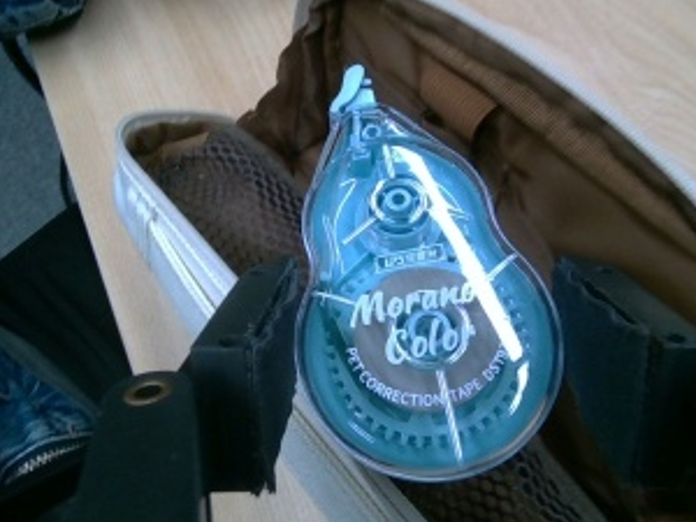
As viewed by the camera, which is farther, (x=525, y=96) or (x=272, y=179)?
(x=272, y=179)

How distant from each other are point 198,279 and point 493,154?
99 mm

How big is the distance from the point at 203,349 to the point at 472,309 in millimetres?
41

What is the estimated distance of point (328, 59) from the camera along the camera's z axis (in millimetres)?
202

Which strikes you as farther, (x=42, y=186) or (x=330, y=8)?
(x=42, y=186)

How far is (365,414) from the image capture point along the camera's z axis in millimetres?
81

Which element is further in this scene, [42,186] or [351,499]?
[42,186]

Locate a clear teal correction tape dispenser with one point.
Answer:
(425, 314)

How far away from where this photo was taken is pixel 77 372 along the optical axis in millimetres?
293

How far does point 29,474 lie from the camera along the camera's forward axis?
0.238 m

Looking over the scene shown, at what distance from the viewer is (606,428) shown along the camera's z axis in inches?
2.99

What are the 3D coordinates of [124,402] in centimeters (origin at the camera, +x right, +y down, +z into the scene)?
(-2.8, 1.8, 6.6)

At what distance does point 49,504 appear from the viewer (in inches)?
9.52

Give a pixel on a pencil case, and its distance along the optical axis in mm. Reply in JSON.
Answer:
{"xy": [613, 172], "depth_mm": 123}

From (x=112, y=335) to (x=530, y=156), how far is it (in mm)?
255

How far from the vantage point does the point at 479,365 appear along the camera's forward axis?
78 millimetres

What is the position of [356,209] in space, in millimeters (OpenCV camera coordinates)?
(2, -9, 89)

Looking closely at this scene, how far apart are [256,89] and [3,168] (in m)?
1.097

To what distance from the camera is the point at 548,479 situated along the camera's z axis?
0.134 m
